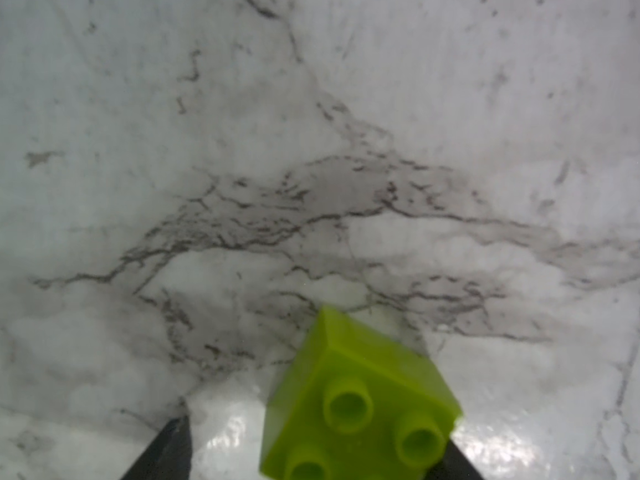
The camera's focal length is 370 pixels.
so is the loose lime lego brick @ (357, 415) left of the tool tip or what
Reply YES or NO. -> NO
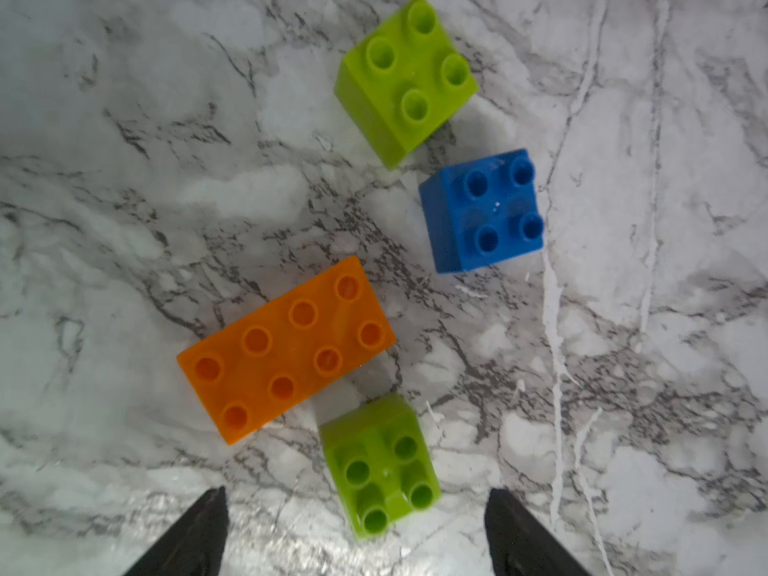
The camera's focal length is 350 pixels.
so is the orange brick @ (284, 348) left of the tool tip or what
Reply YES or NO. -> YES
